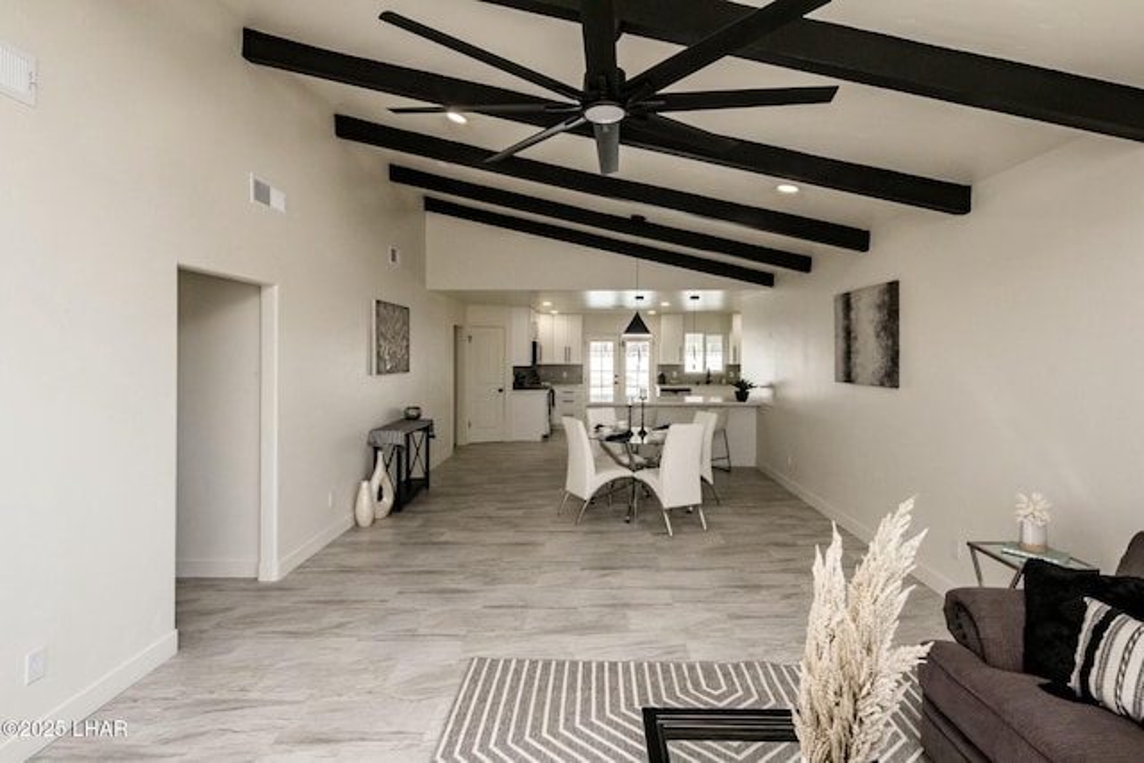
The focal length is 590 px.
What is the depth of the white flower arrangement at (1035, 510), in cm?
264.6
